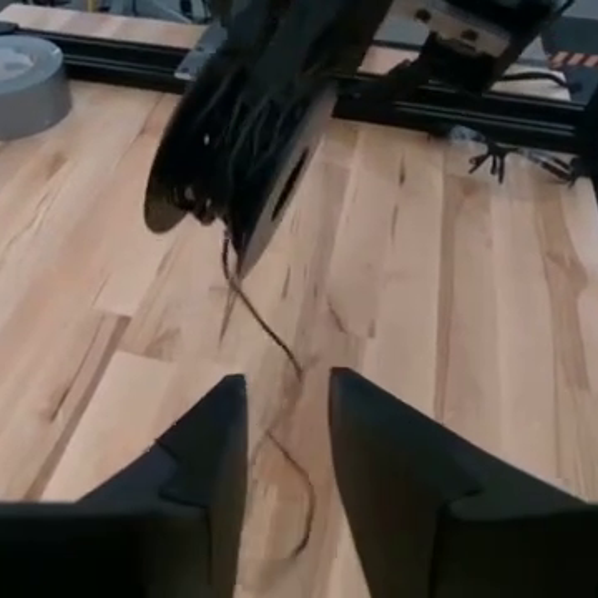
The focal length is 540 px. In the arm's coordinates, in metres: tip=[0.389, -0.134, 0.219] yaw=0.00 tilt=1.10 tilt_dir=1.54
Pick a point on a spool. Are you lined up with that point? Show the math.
Spool: pixel (238, 142)
Where the gripper would land, going straight down: below the picture
Offset right in the picture ≈ -0.009 m
Offset up in the picture ≈ 0.081 m
Picture right, in the arm's axes = (cos(yaw), sin(yaw)) = (cos(0.00), sin(0.00)) = (1.000, 0.000)
Picture up, in the arm's axes = (-sin(yaw), cos(yaw)) = (0.000, 1.000)
Move = offset right · picture right + offset up · picture up = -0.009 · (1.000, 0.000) + 0.081 · (0.000, 1.000) = (-0.009, 0.081) m
New position = tip + move = (0.389, -0.134) + (-0.009, 0.081) = (0.380, -0.053) m
Distance to move = √((-0.009)² + 0.081²) = 0.081 m
Lined up (within 0.02 m)? 0.081 ≥ 0.02, so no
